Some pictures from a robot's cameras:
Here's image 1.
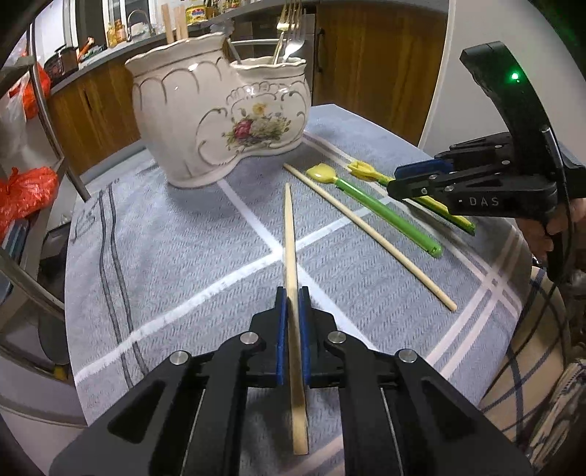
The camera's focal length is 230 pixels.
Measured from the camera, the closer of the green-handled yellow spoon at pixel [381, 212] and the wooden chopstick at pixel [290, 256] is the wooden chopstick.
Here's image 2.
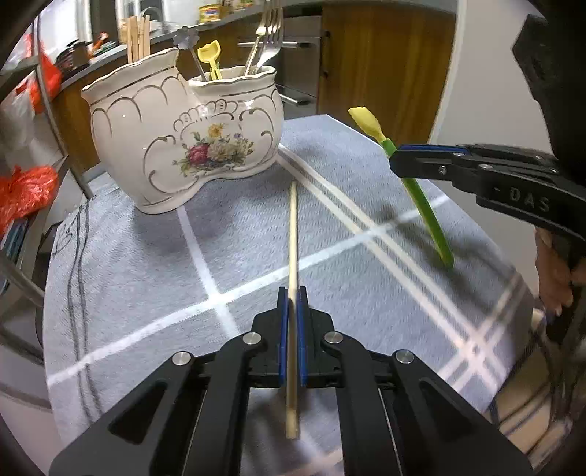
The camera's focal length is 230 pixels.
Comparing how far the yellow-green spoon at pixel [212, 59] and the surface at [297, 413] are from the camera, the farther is the yellow-green spoon at pixel [212, 59].
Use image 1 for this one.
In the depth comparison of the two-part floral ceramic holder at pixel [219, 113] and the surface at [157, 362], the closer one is the surface at [157, 362].
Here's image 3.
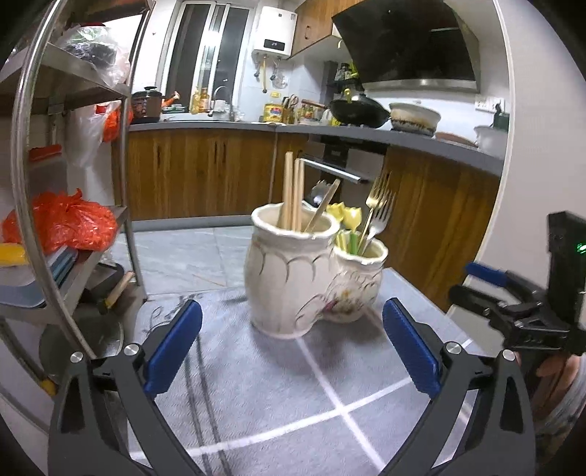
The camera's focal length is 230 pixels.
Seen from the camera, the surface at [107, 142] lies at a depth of 0.922 m.
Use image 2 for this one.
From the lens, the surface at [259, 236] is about 0.165 m away.
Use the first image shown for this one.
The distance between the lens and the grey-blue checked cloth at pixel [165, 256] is 0.148 m.
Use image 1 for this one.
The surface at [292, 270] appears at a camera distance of 0.144 m.
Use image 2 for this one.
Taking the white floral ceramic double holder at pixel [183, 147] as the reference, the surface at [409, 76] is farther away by 0.179 m.
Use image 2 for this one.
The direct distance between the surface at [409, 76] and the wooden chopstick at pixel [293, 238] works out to 0.449 m.
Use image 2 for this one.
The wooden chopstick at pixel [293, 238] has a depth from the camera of 0.164 m.
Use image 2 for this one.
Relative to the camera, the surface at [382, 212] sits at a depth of 0.181 m.
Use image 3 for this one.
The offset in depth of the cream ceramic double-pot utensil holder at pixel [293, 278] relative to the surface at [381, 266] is -0.051 m.
